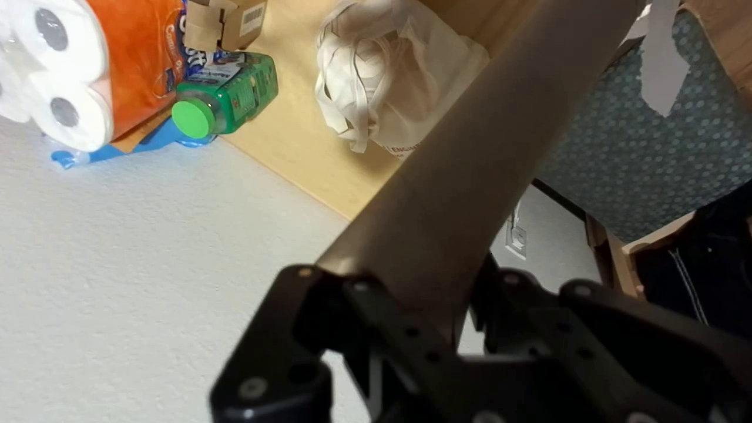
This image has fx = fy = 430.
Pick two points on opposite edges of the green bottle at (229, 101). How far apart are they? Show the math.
Actual size: about 11.1 cm
Opposite edges: (207, 65), (243, 123)
Size in pixels = sqrt((243 - 207)^2 + (123 - 65)^2) = 68 px
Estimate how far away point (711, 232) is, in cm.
101.7
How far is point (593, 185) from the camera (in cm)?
106.6
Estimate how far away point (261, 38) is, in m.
0.730
